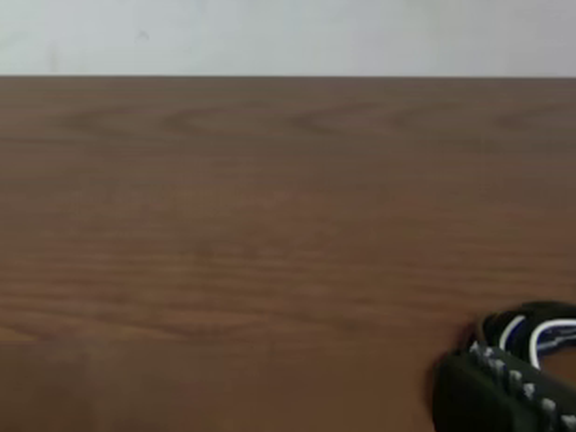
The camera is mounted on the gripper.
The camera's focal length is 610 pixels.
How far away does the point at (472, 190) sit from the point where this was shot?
49.2 cm.
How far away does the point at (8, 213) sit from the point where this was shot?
38.2 cm.
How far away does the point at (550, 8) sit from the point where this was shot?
66.7 cm.
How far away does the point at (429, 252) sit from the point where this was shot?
41.9 cm.
